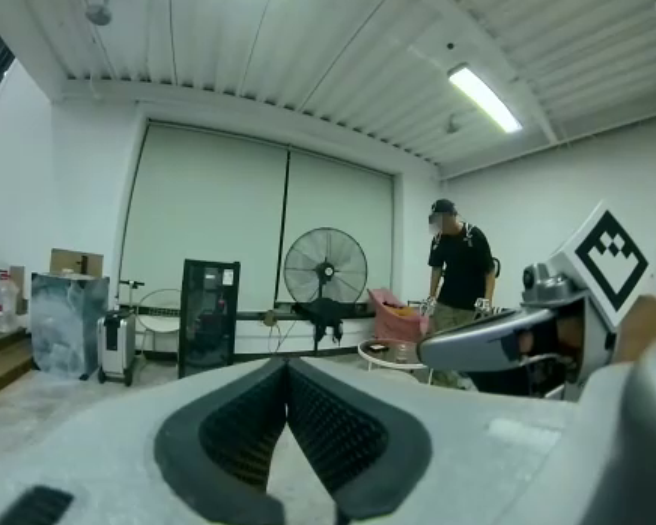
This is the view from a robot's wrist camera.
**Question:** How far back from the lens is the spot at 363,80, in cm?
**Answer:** That's 198 cm.

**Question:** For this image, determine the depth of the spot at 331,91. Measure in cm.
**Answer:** Close to 215 cm.

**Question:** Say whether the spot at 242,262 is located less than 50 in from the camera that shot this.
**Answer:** No

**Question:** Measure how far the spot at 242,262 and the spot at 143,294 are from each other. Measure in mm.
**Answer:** My estimate is 1182 mm.

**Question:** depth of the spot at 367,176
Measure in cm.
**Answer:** 339 cm from the camera.

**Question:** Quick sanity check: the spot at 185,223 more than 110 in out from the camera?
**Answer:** No

